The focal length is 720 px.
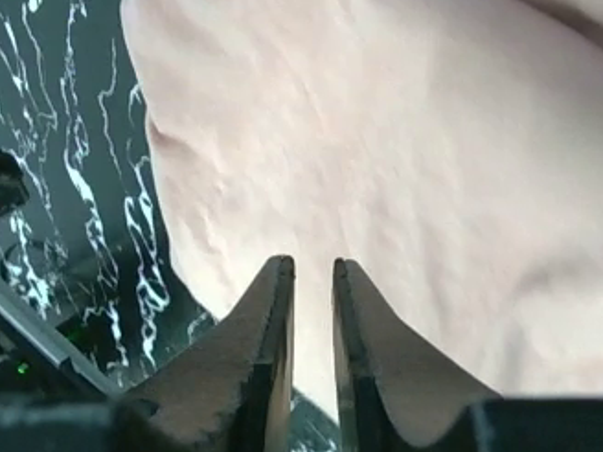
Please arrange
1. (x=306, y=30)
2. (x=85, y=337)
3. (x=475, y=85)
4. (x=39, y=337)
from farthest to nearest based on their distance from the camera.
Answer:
(x=39, y=337) → (x=85, y=337) → (x=306, y=30) → (x=475, y=85)

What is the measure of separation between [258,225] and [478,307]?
0.348ft

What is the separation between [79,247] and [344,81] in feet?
1.017

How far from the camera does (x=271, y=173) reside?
26.5 cm

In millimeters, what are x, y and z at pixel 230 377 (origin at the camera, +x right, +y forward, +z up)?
(-8, 88, -18)

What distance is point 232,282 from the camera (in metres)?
0.312

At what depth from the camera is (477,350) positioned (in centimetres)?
21.4

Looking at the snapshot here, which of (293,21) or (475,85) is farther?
(293,21)

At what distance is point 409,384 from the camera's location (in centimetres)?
8.5

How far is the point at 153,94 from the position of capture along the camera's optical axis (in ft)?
0.883

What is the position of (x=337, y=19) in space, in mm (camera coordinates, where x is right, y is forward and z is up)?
(10, 204, 59)

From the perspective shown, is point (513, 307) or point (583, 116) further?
point (513, 307)

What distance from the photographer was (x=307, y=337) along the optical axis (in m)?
0.275

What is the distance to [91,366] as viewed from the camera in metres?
0.553

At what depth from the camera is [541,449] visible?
3.3 cm

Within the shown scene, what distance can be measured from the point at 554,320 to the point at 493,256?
23 mm

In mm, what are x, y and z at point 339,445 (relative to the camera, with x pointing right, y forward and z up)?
(19, 376, -112)

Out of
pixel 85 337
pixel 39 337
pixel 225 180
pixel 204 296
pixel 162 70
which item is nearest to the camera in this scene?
pixel 162 70

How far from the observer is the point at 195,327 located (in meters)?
0.419

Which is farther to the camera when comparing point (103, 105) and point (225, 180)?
point (103, 105)

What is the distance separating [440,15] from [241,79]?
82 millimetres

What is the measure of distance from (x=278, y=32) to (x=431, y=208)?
0.231 feet

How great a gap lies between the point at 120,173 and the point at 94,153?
0.073 feet
